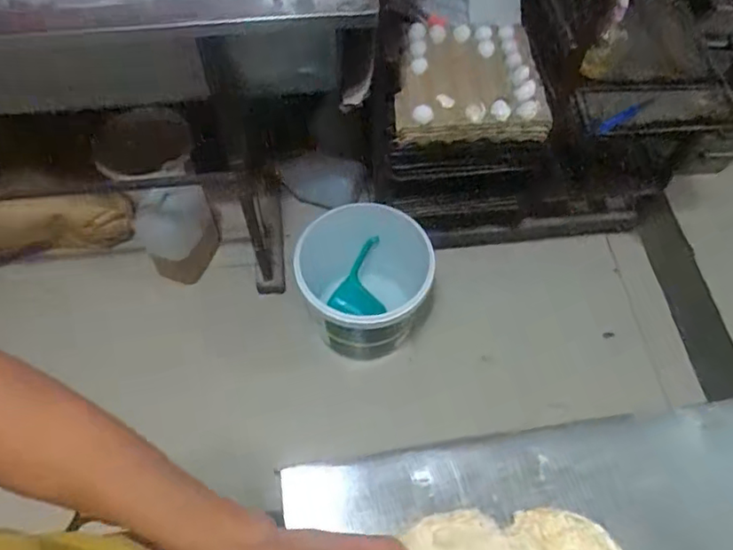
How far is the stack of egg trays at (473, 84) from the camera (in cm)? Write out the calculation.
Edges: (394, 106), (548, 107)
Physical size ≈ 31.5 cm
Size in pixels = √((548 - 394)² + (107 - 106)²) = 154 px
Focal length ≈ 590 px
Depth = focal length · physical size / size in pixels = 590 · 31.5 / 154 = 120.7 cm
